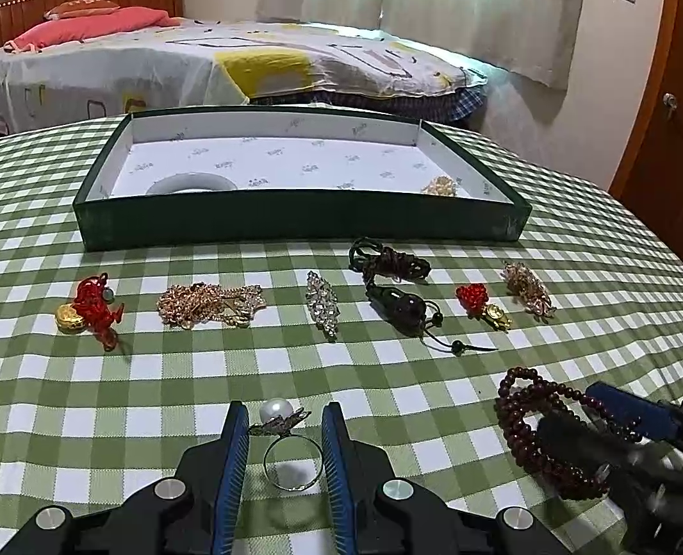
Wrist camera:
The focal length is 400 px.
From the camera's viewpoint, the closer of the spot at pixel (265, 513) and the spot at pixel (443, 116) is the spot at pixel (265, 513).
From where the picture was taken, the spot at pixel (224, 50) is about 58 cm away.
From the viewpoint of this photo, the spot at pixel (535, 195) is 43 cm away.
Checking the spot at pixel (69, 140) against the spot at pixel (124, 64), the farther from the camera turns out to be the spot at pixel (124, 64).
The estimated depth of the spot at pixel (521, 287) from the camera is 25 cm.
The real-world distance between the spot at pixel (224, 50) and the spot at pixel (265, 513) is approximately 68 cm.
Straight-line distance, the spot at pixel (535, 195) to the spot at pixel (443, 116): 107 cm.
